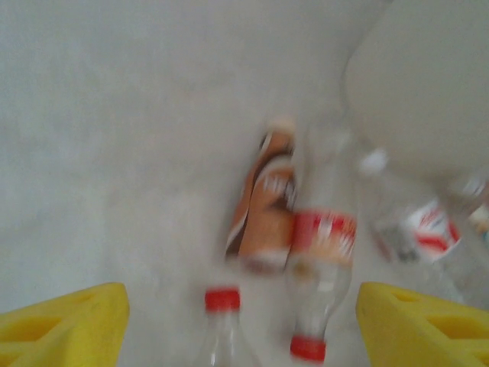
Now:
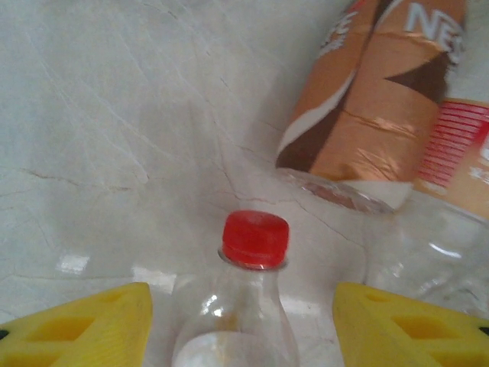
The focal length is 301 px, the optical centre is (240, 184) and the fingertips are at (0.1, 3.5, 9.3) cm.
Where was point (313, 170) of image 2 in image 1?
[239, 252]
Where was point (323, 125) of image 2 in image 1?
[241, 231]
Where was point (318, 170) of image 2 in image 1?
[241, 252]
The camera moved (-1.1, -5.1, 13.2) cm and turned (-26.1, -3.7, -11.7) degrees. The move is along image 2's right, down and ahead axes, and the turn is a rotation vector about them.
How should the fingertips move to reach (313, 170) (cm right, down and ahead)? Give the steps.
Match in image 1: (239, 252)
Lens distortion: small
Corrected for the turn = (239, 252) rotated by (26.1, 3.7, 11.7) degrees = (259, 114)
Disparity in y = 114 − 170 = -56 px
Pixels from centre = 114 − 184 = -70 px
Depth = (focal length × move down − pixels from centre × move ahead) / disparity = (301 × (-5.1) − (-70) × 13.2) / (-56) = (-1535.1 − (-924)) / (-56) = -611.1 / (-56) = 10.9 cm
Right of the camera = (x − centre x) × depth / focal length = (313 − 240) × 10.9 / 301 = 2.6 cm
Down from the camera = (y − centre y) × depth / focal length = (170 − 184) × 10.9 / 301 = -0.5 cm
From the fingertips = (right, down, depth) − fingertips = (2.6, -0.5, 10.9) − (0.1, 3.5, 9.3) = (2.5, -4.0, 1.6) cm
Would the fingertips close on that exact spot? no
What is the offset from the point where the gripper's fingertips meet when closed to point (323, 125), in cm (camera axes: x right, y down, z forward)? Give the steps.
Match in image 1: (241, 231)
Lens distortion: small
Corrected for the turn = (241, 231) rotated by (26.1, 3.7, 11.7) degrees = (266, 93)
Disparity in x = 266 − 323 = -57 px
Pixels from centre = 266 − 240 = 26 px
Depth = (focal length × move right − pixels from centre × move ahead) / disparity = (301 × (-1.1) − 26 × 13.2) / (-57) = (-331.1 − 343.2) / (-57) = -674.3 / (-57) = 11.8 cm
Right of the camera = (x − centre x) × depth / focal length = (323 − 240) × 11.8 / 301 = 3.3 cm
Down from the camera = (y − centre y) × depth / focal length = (125 − 184) × 11.8 / 301 = -2.3 cm
From the fingertips = (right, down, depth) − fingertips = (3.3, -2.3, 11.8) − (0.1, 3.5, 9.3) = (3.2, -5.8, 2.5) cm
Would the fingertips close on that exact spot? no
